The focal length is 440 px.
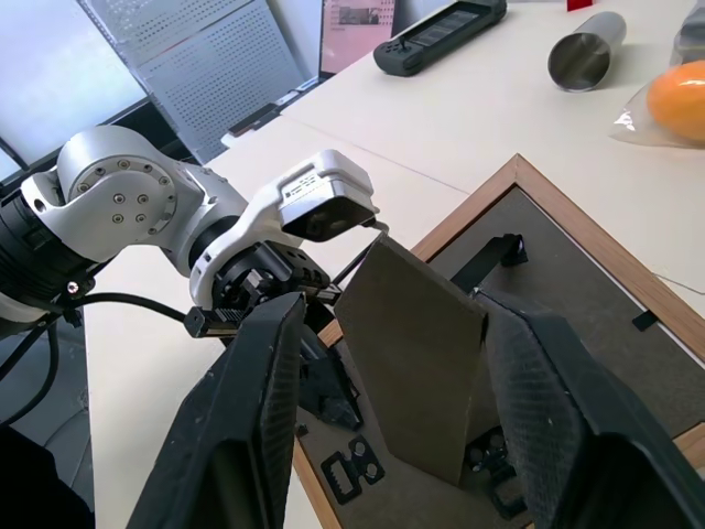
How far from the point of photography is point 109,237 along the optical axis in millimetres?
245

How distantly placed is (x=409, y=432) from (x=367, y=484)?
4.9 cm

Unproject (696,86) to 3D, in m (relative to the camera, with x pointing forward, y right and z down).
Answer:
(0.320, 0.262, -0.132)

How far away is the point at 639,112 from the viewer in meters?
0.395

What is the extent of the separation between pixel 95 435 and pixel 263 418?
0.396 meters

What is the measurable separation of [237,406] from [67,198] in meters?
0.218

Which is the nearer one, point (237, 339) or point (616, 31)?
point (237, 339)

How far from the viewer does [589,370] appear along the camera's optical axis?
6.6cm

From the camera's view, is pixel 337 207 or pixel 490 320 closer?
pixel 490 320

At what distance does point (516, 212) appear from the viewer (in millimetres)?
186

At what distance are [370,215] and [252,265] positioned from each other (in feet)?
0.219

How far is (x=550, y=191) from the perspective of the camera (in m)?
0.177

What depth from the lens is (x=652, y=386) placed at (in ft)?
0.478

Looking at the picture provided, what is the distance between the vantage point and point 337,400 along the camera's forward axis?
0.204 metres

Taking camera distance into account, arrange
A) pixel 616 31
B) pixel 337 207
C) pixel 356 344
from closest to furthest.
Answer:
pixel 356 344 < pixel 337 207 < pixel 616 31

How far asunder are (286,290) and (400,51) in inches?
22.68

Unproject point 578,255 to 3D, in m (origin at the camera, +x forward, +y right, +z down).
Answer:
(0.169, 0.091, -0.003)

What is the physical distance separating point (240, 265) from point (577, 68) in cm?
42.4

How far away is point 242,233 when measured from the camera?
0.224 metres

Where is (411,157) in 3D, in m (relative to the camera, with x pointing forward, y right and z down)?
(0.491, 0.074, -0.121)

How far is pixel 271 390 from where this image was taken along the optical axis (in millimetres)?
67

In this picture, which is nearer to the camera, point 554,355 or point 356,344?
point 554,355

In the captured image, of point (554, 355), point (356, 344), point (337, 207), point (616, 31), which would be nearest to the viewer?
point (554, 355)
